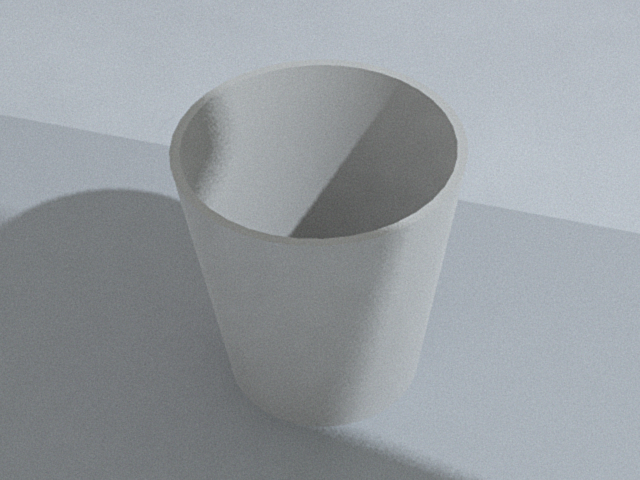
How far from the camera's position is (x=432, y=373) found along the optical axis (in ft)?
1.70

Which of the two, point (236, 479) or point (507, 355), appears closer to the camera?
point (236, 479)

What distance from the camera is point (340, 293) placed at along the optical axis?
1.475ft

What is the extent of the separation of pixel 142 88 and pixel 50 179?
0.06 m

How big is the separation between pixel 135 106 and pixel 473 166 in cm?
13.6

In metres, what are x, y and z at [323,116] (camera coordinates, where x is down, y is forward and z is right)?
(-0.039, 0.505, 0.001)

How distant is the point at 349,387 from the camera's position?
486 mm

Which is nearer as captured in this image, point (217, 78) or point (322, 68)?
point (322, 68)

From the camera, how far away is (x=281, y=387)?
489 millimetres

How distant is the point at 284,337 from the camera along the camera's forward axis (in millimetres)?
467

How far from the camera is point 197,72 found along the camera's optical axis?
0.64m

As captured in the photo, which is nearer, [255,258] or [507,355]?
[255,258]

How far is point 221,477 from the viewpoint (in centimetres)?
48.6

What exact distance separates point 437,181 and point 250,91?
0.211 ft

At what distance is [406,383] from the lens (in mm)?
507

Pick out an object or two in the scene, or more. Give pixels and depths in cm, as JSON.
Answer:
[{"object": "cup", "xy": [320, 181], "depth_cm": 51.8}]

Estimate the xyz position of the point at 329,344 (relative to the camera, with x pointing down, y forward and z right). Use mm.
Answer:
(31, 467, 3)

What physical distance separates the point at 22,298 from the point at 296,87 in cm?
12.6
